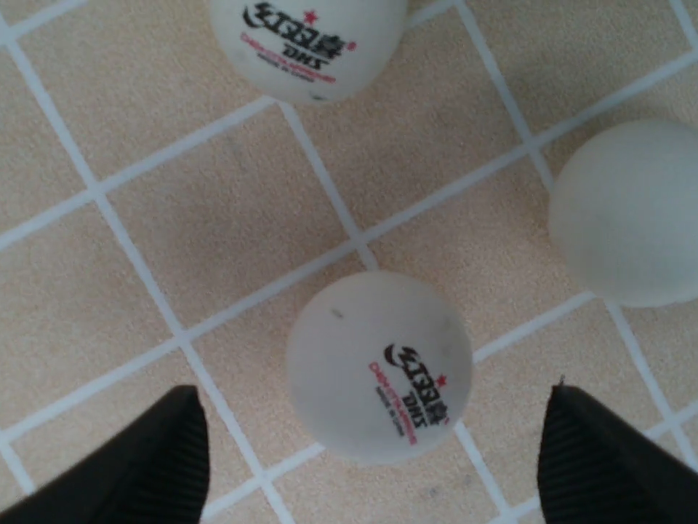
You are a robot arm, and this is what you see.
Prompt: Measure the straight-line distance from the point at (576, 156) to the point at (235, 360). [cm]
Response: roughly 9.1cm

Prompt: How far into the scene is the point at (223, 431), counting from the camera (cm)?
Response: roughly 15.9cm

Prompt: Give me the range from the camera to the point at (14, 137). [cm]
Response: roughly 15.4cm

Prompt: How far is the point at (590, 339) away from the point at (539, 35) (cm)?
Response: roughly 7.6cm

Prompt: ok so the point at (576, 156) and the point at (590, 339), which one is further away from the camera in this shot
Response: the point at (590, 339)

